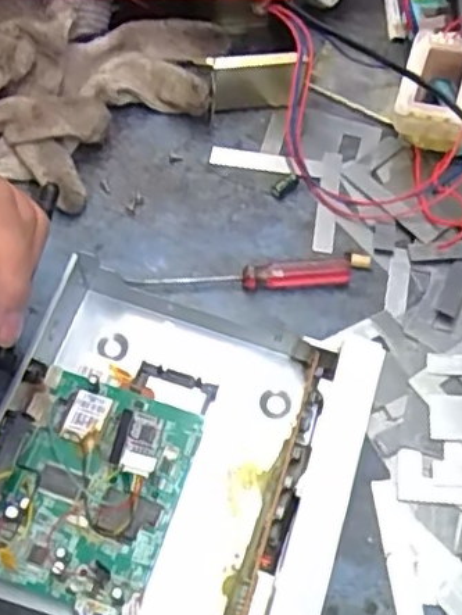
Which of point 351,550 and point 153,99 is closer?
point 351,550

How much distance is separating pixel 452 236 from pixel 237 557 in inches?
8.21

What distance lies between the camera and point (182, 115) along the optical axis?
0.47 metres

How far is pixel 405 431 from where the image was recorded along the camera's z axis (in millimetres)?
390

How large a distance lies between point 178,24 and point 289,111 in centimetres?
8.5

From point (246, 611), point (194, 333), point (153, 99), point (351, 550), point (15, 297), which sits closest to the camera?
point (15, 297)

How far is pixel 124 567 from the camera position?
337 millimetres

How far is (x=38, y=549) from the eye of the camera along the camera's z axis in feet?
1.11

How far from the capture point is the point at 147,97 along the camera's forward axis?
0.46m

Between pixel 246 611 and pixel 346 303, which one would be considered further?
pixel 346 303

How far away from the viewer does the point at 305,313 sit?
1.373 feet

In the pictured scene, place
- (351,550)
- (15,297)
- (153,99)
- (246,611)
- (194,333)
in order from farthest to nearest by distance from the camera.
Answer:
(153,99), (194,333), (351,550), (246,611), (15,297)

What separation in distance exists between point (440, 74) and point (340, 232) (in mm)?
125

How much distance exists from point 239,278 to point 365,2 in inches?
8.77

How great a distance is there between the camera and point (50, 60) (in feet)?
1.40

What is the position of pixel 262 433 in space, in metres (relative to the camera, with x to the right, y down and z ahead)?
(0.016, 0.061, 0.388)

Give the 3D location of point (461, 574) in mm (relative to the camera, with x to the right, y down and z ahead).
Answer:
(104, 120, 363)

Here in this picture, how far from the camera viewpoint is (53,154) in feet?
1.41

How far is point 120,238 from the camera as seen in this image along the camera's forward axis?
43.1 cm

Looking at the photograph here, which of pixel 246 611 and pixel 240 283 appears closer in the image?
pixel 246 611

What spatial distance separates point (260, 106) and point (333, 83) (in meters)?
0.06

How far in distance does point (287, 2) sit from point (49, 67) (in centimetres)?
14.1

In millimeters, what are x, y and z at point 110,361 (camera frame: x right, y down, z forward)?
(-60, 27, 391)
